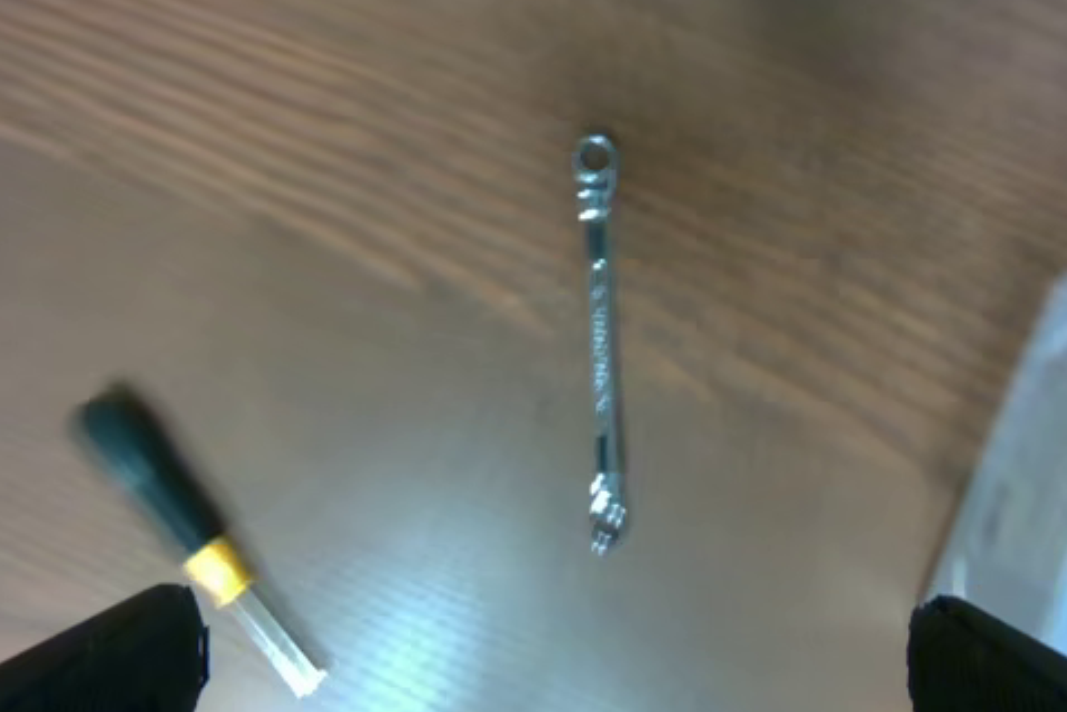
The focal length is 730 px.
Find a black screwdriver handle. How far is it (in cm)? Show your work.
Pixel: (119, 429)
Opposite edges: (98, 396), (202, 547)
Apparent size = sqrt((202 - 98)^2 + (547 - 396)^2) = 183 px
Physical size: about 7.4 cm
Depth = focal length * physical size / apparent size = 730 * 7.4 / 183 = 29.5 cm
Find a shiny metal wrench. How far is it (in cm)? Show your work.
Pixel: (594, 155)
Opposite edges: (595, 134), (605, 552)
Apparent size = sqrt((605 - 595)^2 + (552 - 134)^2) = 418 px
Physical size: about 17.2 cm
Depth = focal length * physical size / apparent size = 730 * 17.2 / 418 = 30.0 cm
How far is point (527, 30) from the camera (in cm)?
29.9
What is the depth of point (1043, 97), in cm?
29.6
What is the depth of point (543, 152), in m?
0.30
